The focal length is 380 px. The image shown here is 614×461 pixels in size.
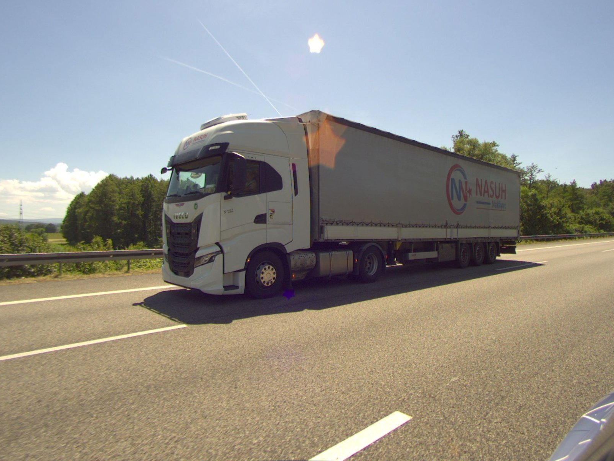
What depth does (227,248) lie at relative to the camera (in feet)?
24.9

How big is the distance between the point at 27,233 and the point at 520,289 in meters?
15.8

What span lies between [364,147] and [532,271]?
728 centimetres

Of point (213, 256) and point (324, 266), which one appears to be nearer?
point (213, 256)

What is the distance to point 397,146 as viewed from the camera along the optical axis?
11304 mm

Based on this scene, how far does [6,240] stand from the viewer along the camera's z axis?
12.3 meters

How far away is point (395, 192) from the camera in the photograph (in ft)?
36.7

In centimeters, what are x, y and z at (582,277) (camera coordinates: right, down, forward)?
(793, 131, 1140)

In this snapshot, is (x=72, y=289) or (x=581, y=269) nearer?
(x=72, y=289)

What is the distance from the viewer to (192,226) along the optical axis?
862 cm

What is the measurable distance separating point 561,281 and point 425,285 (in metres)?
3.94

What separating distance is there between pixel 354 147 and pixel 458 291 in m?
4.21

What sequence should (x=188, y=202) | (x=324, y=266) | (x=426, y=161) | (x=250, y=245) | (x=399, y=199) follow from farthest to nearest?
(x=426, y=161), (x=399, y=199), (x=324, y=266), (x=188, y=202), (x=250, y=245)

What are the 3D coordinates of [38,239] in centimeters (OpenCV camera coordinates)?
(-976, 31, 1341)

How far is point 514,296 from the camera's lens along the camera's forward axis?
8.29 meters

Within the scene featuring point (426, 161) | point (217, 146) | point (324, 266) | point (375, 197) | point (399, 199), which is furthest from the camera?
point (426, 161)

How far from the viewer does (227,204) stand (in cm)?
763

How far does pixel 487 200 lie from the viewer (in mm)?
15625

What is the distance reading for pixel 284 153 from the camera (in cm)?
840

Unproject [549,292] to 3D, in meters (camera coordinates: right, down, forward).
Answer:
(5.53, 1.35, 9.00)

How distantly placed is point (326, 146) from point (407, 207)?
3675mm

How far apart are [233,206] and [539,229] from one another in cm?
4774

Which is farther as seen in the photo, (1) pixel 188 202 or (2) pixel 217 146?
(1) pixel 188 202
